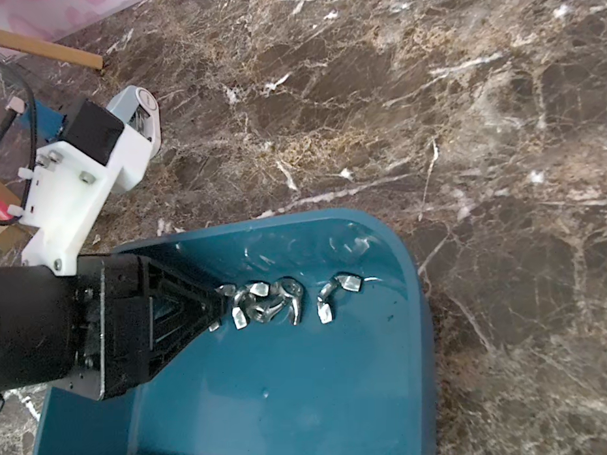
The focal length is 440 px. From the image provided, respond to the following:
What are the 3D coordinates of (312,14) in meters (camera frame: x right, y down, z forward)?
(0.010, -0.171, 0.388)

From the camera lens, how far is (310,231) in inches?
9.40

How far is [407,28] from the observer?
328mm

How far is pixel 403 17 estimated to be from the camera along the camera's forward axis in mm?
332

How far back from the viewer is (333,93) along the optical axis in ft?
1.127

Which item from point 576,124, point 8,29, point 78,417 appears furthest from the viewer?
point 8,29

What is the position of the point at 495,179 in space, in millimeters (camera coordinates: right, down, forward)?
(115, -26, 251)

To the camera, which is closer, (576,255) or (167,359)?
(576,255)

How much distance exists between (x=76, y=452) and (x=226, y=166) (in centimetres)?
21.8

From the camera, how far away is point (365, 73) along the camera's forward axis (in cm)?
33.3

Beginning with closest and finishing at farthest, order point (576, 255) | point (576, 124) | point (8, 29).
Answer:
1. point (576, 255)
2. point (576, 124)
3. point (8, 29)

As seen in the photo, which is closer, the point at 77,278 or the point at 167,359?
the point at 77,278

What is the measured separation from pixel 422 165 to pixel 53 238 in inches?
8.39

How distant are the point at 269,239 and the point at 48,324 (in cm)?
11.3

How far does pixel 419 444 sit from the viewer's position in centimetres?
16.3

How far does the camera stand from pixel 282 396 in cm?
27.3

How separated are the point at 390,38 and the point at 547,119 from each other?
13.6 cm

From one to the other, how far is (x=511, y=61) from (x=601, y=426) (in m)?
0.204

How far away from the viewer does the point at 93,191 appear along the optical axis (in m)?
0.253

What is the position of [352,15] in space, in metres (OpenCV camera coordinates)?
(0.042, -0.160, 0.362)

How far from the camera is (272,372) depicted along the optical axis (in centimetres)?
28.4

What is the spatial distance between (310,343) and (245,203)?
12.6 cm

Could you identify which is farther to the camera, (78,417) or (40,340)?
(78,417)
